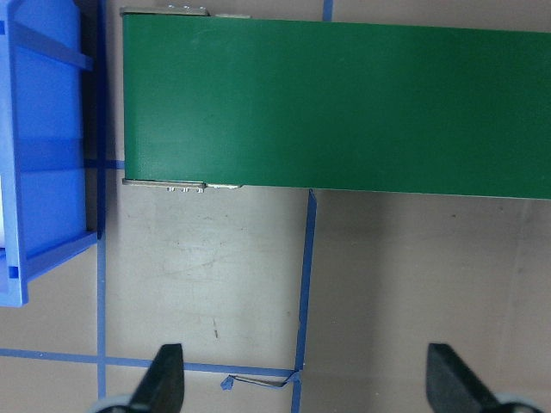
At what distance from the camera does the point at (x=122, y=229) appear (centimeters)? 46 centimetres
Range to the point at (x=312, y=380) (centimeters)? 49 centimetres
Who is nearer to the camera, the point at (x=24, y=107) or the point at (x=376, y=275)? the point at (x=24, y=107)
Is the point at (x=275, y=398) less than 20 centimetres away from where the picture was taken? no
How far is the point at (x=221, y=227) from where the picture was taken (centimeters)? 46 centimetres
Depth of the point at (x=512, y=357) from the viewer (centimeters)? 48 centimetres
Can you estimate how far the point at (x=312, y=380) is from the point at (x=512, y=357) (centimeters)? 24 centimetres
